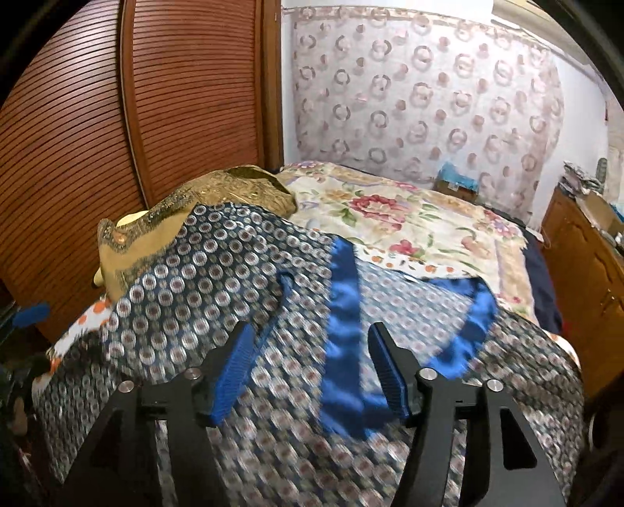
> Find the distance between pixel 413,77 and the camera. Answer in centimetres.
About 127.9 cm.
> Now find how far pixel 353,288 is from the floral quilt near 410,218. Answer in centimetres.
About 79.0 cm.
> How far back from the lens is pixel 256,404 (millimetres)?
About 142 mm.
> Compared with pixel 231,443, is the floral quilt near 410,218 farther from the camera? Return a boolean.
True
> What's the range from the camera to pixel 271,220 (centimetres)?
About 29.4 cm.
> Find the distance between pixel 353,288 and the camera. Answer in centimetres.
About 22.7 cm.
